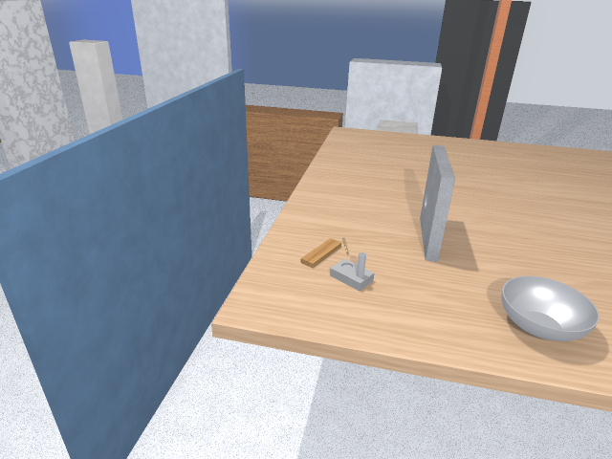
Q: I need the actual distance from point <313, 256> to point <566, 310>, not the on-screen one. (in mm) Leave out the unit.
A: 402
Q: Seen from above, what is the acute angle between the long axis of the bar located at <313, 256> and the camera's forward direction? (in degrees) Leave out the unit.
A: 37
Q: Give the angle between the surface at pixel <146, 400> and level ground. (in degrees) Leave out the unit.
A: 90
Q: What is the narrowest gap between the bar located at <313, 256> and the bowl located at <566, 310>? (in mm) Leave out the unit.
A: 288
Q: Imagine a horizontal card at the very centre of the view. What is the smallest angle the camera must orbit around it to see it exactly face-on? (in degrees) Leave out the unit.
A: 61
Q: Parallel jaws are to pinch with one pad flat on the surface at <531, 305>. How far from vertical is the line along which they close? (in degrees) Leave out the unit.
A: 32
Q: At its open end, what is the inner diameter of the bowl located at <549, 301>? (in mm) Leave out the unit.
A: 120
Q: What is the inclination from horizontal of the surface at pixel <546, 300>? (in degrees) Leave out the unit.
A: 41
